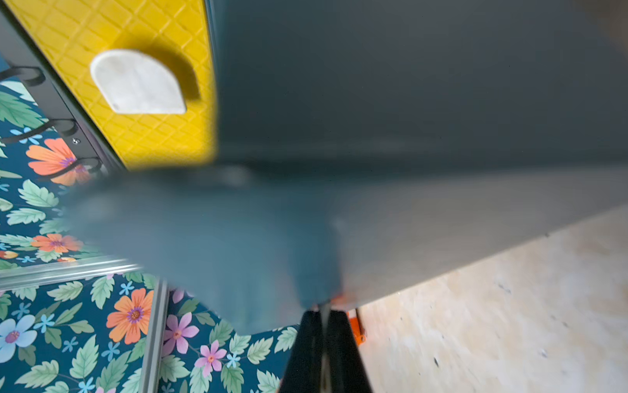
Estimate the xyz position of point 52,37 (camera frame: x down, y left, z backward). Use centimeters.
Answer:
(-6.2, 10.9, -10.9)

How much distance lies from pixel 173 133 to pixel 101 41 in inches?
2.27

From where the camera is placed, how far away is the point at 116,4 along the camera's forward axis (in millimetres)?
101

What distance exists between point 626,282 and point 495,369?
9.5 cm

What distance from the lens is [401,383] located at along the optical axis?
0.281 metres

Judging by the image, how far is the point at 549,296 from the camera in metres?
0.131

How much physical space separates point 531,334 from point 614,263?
0.058 metres

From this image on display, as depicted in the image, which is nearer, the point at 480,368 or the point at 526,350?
the point at 526,350

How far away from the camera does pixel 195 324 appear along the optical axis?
73.1 centimetres

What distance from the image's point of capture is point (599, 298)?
111 mm

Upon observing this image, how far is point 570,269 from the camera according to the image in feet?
0.396

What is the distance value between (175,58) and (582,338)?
22.7 cm

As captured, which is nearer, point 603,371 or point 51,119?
point 603,371

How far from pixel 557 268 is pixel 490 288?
0.144 feet

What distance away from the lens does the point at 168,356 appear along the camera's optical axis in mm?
685

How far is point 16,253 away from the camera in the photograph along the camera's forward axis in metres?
0.643

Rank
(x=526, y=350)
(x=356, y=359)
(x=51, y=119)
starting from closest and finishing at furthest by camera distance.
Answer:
(x=356, y=359)
(x=526, y=350)
(x=51, y=119)

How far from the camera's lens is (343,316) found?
0.089 metres

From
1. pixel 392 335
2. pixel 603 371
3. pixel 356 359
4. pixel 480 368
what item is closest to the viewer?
pixel 356 359

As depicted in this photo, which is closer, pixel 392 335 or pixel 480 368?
pixel 480 368

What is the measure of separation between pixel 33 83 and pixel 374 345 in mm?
522

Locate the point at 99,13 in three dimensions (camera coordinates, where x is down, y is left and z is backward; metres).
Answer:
(-0.069, 0.087, -0.103)

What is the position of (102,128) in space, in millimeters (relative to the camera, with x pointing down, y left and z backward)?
(-38, 124, -155)
